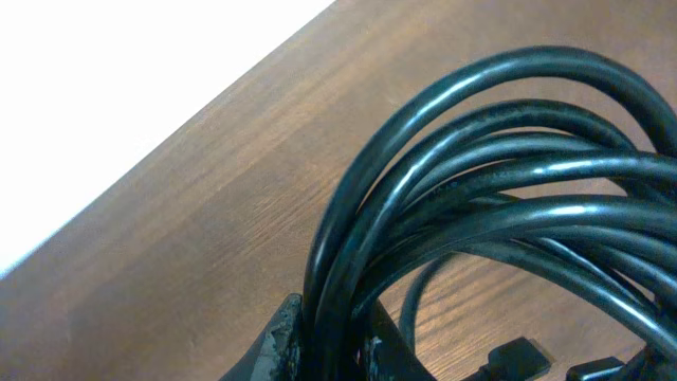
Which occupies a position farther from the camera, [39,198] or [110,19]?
[39,198]

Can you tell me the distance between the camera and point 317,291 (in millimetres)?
85

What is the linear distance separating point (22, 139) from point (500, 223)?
0.55 m

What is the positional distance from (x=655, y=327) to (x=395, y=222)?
0.07 m

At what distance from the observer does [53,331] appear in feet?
1.56

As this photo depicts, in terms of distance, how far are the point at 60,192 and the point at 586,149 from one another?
2.060 feet

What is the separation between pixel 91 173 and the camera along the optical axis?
0.50 metres

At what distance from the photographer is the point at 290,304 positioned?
8.4 centimetres

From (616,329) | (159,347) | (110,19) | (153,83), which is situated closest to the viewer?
(616,329)

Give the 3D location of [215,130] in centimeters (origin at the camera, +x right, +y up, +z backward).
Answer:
(-17.3, 8.4, -47.8)

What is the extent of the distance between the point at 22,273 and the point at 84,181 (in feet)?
0.66

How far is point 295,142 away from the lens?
415 mm

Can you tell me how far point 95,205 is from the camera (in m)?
0.53

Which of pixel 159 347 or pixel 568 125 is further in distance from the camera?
pixel 159 347

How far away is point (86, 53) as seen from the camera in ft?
1.25

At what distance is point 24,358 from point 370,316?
0.64 meters

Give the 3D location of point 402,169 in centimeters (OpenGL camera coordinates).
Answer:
(1.5, 0.5, -8.1)

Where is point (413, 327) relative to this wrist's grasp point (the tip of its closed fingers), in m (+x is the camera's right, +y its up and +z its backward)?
(0.065, -0.084, -0.201)

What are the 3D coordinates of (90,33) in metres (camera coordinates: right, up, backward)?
(-0.270, 0.171, -0.369)

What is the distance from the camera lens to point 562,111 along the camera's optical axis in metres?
0.09

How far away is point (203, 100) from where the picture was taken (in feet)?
1.63

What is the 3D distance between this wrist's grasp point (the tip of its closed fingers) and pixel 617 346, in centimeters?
25.7

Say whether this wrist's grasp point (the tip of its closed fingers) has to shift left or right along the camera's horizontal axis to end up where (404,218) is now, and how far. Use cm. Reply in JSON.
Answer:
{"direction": "right", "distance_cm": 1.7}

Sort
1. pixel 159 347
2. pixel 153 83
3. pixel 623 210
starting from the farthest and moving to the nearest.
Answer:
pixel 153 83, pixel 159 347, pixel 623 210

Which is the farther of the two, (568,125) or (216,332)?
(216,332)

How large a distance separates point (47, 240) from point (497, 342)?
0.66m

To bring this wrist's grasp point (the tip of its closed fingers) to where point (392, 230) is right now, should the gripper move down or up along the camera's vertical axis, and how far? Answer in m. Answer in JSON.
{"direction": "up", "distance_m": 0.024}
